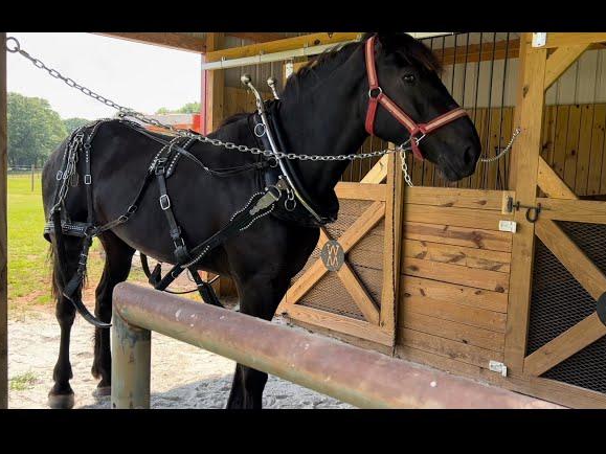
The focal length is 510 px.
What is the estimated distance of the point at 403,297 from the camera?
4.20 metres

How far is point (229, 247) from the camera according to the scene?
2.52 meters

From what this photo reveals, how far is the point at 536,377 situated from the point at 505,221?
3.45 feet

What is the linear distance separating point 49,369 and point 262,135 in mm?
2667

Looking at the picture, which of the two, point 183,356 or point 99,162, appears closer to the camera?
point 99,162

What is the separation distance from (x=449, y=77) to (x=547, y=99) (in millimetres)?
1155

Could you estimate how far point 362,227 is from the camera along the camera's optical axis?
4443mm

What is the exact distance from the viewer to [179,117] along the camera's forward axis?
16582 millimetres

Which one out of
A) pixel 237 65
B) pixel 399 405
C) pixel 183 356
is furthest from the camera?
pixel 237 65

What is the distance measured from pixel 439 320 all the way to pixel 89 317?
99.9 inches

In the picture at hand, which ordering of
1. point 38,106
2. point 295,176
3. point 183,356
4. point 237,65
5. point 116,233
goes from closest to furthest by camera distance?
point 295,176 < point 116,233 < point 183,356 < point 237,65 < point 38,106

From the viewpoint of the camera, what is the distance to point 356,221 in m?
4.52

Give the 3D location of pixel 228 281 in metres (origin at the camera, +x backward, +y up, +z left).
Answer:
(-5.88, -0.64, 0.87)

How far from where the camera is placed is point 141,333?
3.86ft

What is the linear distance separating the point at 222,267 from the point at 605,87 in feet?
16.1

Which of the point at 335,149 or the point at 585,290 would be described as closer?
the point at 335,149

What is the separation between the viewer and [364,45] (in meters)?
2.41

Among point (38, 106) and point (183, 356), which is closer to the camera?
point (183, 356)

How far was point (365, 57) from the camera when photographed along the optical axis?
7.83 ft

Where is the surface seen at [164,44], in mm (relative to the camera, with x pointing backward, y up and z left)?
(-5472, 1995, 1510)

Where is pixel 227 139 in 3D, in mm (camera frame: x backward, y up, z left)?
(-2690, 467, 403)

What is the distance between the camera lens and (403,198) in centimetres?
417

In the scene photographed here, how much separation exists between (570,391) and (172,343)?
3137mm
